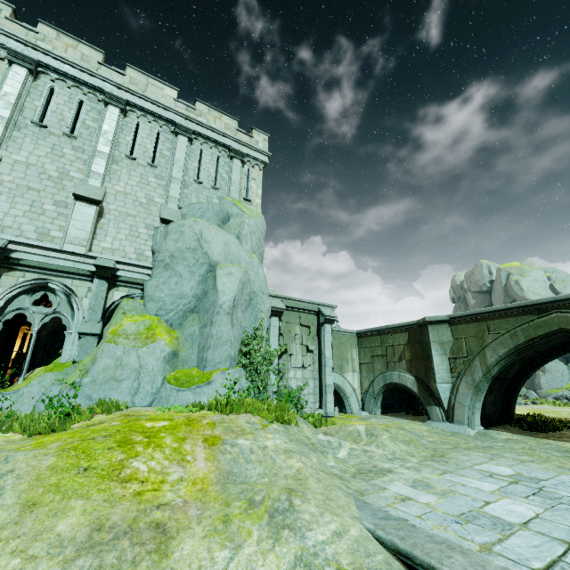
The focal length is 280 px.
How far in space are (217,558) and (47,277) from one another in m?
11.1

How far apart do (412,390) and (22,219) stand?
1816 cm

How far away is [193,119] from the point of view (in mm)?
15734

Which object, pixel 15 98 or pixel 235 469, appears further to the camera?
pixel 15 98

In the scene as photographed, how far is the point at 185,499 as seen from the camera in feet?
14.3

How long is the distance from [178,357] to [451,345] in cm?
1188

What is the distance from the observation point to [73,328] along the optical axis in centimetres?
1055

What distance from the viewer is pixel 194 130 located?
51.5 ft

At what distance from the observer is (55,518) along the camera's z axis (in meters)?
3.57

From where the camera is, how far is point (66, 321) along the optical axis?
10648mm

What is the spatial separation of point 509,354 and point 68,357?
16598 millimetres

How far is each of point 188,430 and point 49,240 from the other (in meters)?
9.49

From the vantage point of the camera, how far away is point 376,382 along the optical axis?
16.1 meters

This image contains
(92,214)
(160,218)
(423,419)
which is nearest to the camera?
(92,214)

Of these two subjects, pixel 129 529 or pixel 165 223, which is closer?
pixel 129 529

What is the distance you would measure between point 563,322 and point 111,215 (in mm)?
17842

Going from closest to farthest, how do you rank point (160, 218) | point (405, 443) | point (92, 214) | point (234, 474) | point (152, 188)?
point (234, 474), point (405, 443), point (92, 214), point (160, 218), point (152, 188)

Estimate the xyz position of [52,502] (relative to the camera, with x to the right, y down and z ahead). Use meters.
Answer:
(-3.07, 2.89, 3.78)

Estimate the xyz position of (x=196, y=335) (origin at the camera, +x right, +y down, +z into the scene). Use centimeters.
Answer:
(-339, 192, 1090)

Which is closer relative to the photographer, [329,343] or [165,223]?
[165,223]

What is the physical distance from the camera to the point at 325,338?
15.9 metres

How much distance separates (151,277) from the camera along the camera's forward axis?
39.2 feet

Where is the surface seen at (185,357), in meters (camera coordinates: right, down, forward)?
(-3.68, 2.69, 10.56)
